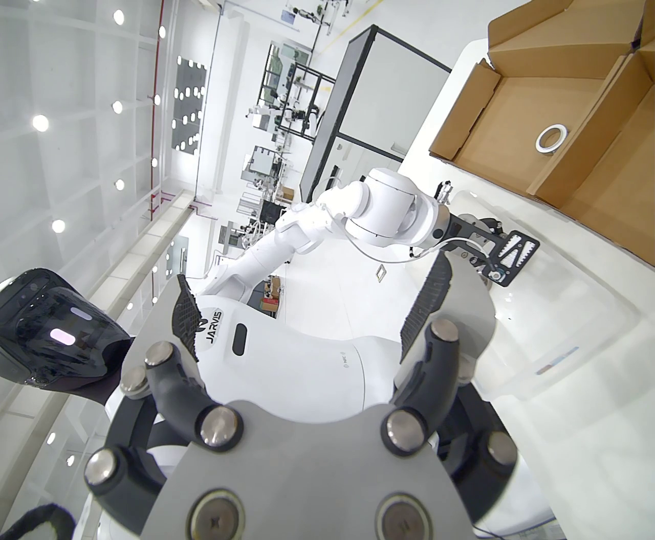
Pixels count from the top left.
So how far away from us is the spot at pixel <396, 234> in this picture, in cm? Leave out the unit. 36.7
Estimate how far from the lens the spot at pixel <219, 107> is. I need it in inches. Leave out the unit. 190.6
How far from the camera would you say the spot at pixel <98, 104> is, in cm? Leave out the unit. 361.0
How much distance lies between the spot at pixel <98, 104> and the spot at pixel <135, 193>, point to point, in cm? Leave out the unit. 182.5
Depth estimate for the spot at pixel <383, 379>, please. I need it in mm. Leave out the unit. 482
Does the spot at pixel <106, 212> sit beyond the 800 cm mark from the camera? no
